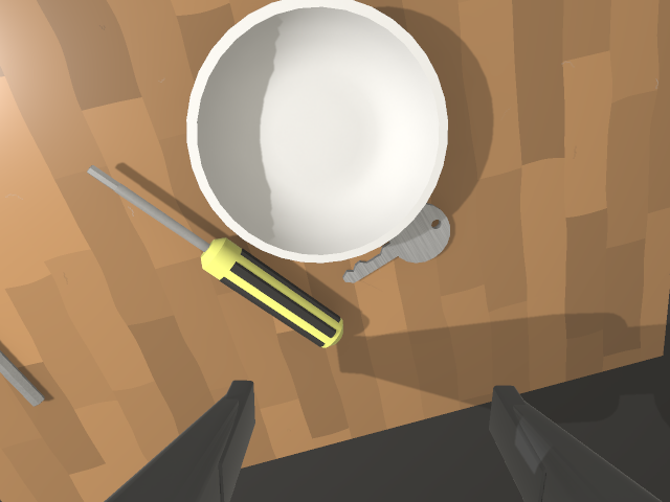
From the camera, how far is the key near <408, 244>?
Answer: 17.6cm
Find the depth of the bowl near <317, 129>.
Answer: 15.4cm
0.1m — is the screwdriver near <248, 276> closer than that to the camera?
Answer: no
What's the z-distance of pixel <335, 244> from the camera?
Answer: 15.7cm
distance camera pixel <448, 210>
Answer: 17.6cm
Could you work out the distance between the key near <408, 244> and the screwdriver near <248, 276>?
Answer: 6.4cm
